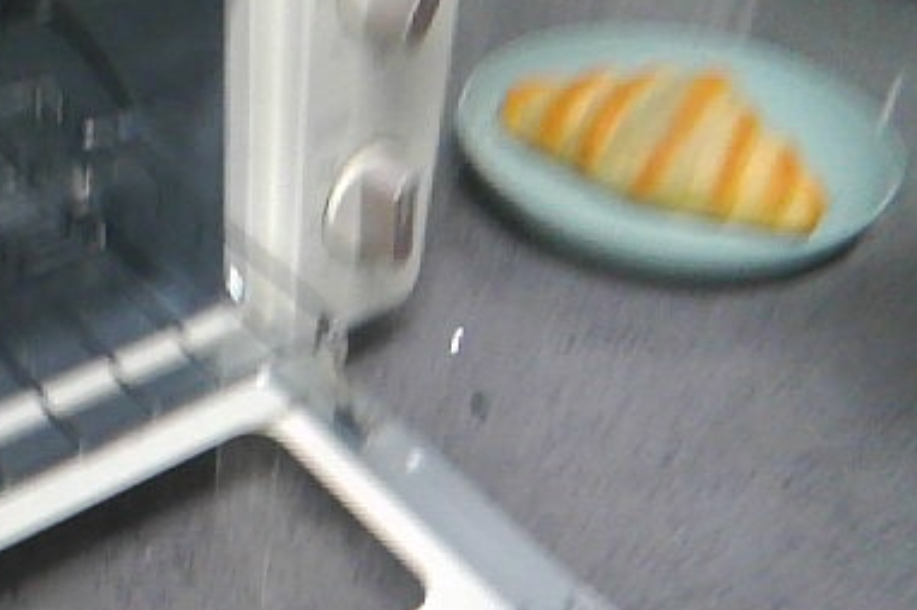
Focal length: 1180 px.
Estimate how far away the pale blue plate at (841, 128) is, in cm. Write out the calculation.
Actual size: about 20.1 cm
Edges: (462, 102), (890, 201)
Size in the image = sqrt((890 - 462)^2 + (201 - 102)^2) = 439 px
Distance from the camera = focal length * actual size / size in the image = 1180 * 20.1 / 439 = 54.0 cm
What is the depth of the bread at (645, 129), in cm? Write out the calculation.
Actual size: about 14.5 cm
Edges: (505, 99), (805, 163)
Size in the image = sqrt((805 - 505)^2 + (163 - 99)^2) = 307 px
Distance from the camera = focal length * actual size / size in the image = 1180 * 14.5 / 307 = 55.7 cm
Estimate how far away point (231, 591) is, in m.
0.374
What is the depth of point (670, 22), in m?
0.710
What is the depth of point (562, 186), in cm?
55.3
